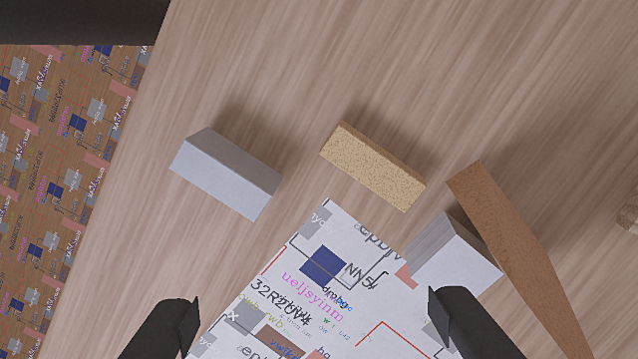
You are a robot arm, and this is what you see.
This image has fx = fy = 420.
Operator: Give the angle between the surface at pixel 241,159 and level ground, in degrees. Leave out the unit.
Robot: 90
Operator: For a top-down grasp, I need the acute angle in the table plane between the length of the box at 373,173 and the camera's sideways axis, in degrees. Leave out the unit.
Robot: 34
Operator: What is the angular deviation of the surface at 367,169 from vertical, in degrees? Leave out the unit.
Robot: 90
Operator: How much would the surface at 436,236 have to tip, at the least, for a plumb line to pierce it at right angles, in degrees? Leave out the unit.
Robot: 90
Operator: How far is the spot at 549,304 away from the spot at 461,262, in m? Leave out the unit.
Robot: 0.08
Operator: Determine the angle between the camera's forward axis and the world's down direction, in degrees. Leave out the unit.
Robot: 18
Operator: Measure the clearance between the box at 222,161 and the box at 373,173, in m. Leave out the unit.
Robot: 0.04
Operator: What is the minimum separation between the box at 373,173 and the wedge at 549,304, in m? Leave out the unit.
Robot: 0.02
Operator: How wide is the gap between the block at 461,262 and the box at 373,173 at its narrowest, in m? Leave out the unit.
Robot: 0.03
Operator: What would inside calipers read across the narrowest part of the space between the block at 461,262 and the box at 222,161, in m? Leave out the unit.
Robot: 0.12
